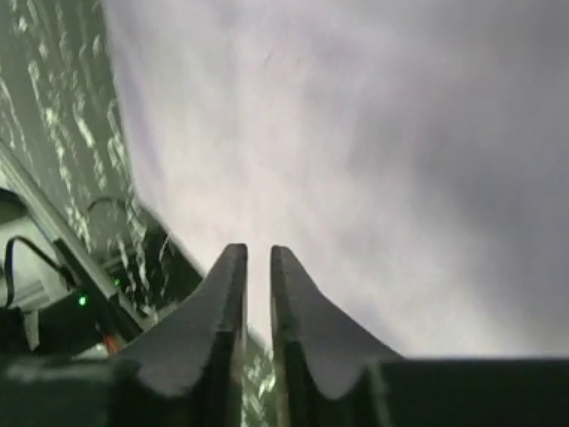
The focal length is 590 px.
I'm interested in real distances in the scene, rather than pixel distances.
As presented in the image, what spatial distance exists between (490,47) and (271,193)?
11.5 cm

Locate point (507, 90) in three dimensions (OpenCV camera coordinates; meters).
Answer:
(0.051, -0.028, 0.133)

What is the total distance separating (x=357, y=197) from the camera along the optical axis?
18.8 cm

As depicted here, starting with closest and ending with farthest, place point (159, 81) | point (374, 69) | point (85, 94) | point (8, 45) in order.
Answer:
point (374, 69) → point (159, 81) → point (85, 94) → point (8, 45)

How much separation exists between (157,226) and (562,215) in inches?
11.19

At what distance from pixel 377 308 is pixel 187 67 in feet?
0.404

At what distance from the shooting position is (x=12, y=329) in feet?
1.853

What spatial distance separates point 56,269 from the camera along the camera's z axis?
671 mm

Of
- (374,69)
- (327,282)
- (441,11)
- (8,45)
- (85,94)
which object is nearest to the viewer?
(441,11)

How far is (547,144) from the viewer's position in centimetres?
13.1

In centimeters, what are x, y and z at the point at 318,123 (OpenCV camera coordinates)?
(1.1, -2.9, 18.5)

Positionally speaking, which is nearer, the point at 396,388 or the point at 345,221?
the point at 396,388

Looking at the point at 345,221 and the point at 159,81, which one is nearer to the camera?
the point at 345,221

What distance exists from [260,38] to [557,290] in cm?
11.6

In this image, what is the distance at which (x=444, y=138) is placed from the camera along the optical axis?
0.151 m

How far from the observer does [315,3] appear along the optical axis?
0.164 metres

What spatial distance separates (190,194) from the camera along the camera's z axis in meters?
0.295

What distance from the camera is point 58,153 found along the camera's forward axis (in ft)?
1.656

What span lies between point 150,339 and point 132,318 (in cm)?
47.8

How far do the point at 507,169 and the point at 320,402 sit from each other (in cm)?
10.7

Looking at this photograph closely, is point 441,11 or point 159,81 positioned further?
point 159,81

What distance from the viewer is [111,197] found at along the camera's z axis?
0.435m

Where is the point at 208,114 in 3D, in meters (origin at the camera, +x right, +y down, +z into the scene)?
(-0.032, -0.042, 0.243)
